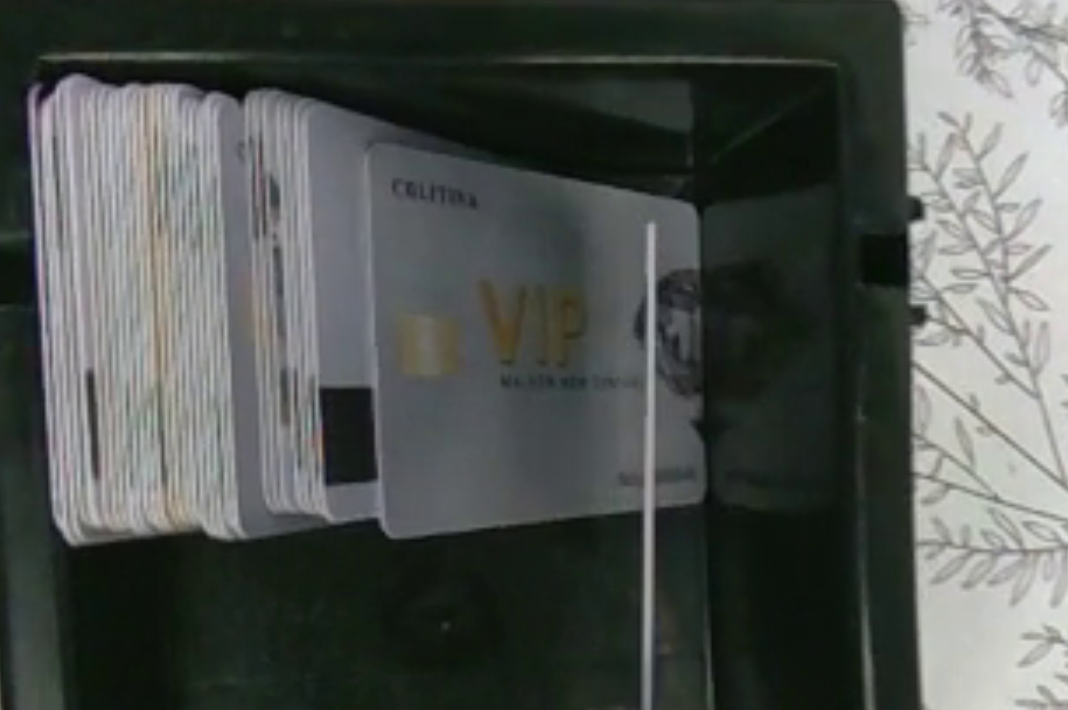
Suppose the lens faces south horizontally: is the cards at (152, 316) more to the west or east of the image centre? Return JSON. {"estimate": "east"}
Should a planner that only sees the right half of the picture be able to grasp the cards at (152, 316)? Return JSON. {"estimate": "no"}
